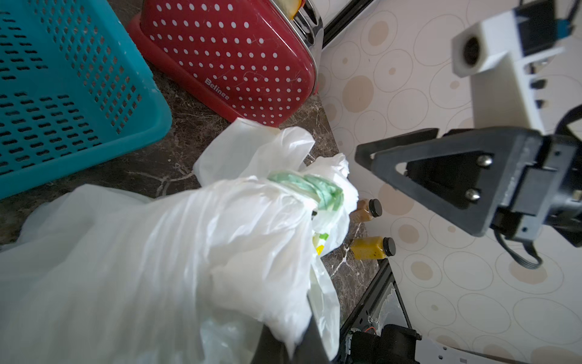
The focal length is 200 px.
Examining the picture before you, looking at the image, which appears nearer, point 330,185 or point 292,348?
point 292,348

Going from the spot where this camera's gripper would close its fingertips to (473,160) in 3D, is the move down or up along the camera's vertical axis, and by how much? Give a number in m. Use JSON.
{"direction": "up", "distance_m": 0.064}

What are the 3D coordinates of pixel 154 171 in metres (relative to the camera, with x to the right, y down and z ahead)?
(-0.194, -0.014, 0.295)

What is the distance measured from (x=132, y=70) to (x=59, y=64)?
12.4 cm

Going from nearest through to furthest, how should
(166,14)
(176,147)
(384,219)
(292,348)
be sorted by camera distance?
(292,348)
(166,14)
(176,147)
(384,219)

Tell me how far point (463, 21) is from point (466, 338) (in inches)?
31.36

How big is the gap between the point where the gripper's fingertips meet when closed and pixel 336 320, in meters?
0.046

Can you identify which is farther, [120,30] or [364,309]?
[364,309]

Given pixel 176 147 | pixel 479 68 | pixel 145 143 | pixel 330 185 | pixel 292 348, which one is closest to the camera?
pixel 292 348

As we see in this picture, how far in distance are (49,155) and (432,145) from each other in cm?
37.4

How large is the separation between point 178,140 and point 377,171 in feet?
1.012

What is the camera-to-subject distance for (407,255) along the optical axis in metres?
0.659

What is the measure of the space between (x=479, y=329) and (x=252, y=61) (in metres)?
0.851

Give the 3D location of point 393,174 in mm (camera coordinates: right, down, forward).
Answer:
(75, -5, 145)

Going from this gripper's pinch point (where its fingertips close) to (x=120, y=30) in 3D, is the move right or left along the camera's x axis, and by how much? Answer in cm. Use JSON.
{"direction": "left", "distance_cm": 17.7}

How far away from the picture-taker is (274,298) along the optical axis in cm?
6.7

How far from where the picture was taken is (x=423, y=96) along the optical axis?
21.76 inches

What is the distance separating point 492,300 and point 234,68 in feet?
2.646

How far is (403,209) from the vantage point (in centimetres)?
64.1

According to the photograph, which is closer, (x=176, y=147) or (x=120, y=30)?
(x=120, y=30)

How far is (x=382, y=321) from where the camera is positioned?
57.6 cm

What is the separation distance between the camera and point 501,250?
510 millimetres

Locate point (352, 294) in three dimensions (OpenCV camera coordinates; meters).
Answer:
(0.167, 0.271, 0.526)

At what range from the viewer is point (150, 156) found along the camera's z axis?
0.973ft

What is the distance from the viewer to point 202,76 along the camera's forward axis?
327 millimetres

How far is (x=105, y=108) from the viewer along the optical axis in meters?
0.254

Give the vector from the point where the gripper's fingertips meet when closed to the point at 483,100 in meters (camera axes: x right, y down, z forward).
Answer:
(0.153, -0.110, 0.064)
